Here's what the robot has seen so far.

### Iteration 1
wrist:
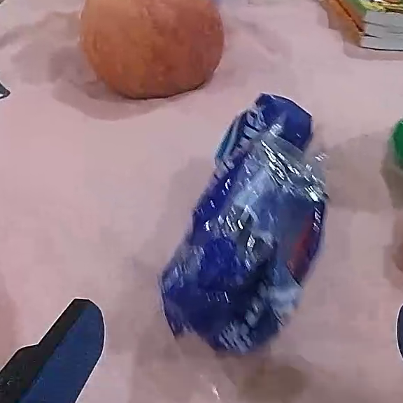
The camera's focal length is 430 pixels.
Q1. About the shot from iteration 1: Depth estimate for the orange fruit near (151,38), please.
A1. 239mm or so.


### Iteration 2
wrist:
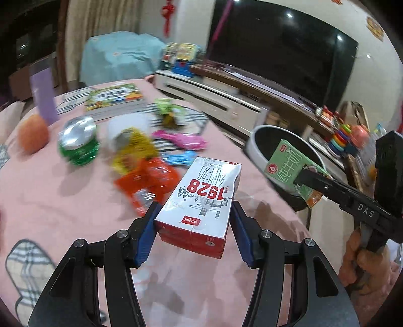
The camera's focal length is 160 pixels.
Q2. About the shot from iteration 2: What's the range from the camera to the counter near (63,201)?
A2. Close to 166mm.

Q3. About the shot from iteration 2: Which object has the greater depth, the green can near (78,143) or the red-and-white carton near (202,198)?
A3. I think the green can.

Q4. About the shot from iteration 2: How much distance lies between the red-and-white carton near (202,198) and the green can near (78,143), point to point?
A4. approx 185mm

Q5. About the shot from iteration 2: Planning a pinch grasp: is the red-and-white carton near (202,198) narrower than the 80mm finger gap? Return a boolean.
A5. true

